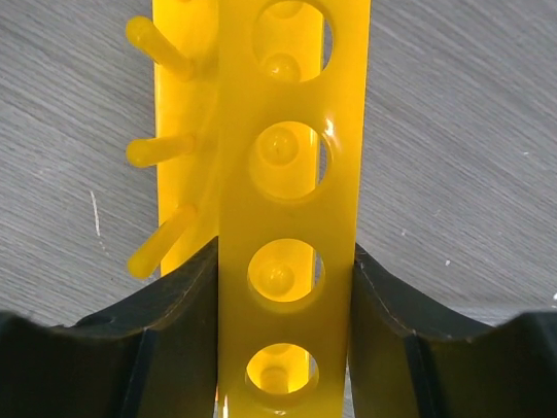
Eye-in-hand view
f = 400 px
The depth of pixel <445, 328> is 68 mm.
Pixel <49, 38> lies at roughly 194 mm from the camera.
The depth of pixel <333, 399> is 123 mm.
The depth of pixel <124, 24> is 195 mm.
Pixel <60, 153> lies at a distance from pixel <221, 2> of about 146 mm.
For pixel <60, 153> versus pixel <221, 2>, closer to the camera is pixel <221, 2>.
Pixel <344, 67> is at a depth of 103 mm.
The distance from pixel <49, 38> to pixel <333, 399> is 202 mm.
